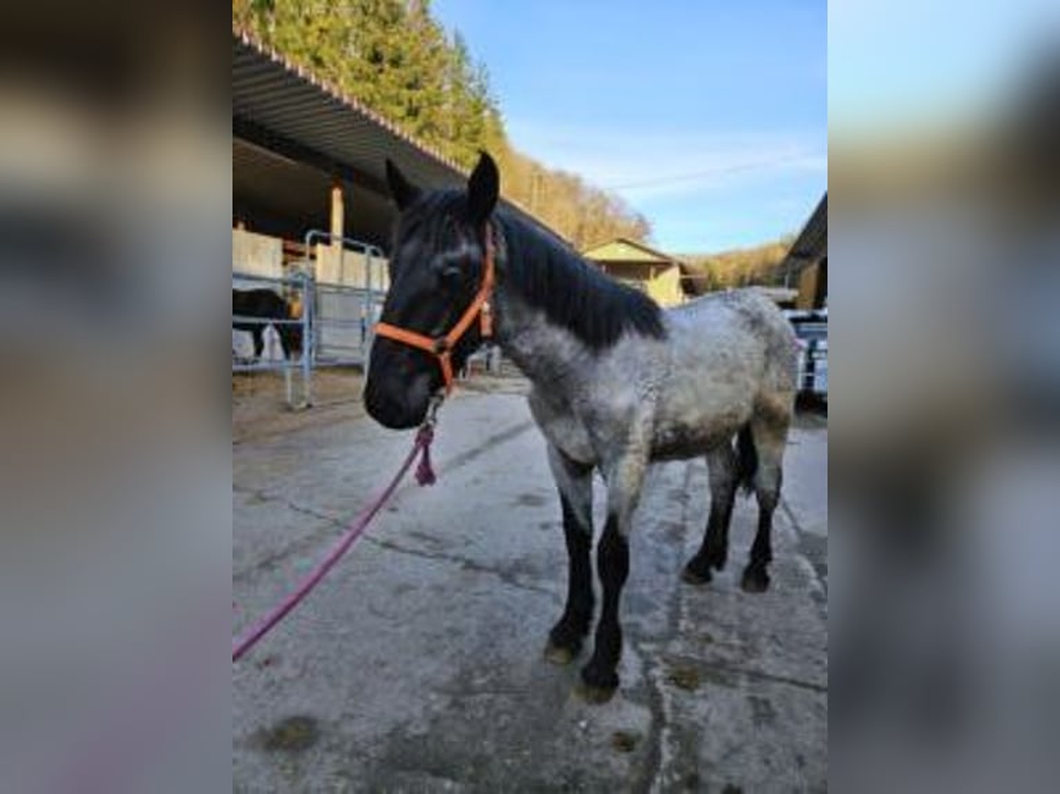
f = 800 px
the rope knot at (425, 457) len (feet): 0.6
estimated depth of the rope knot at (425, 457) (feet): 7.5
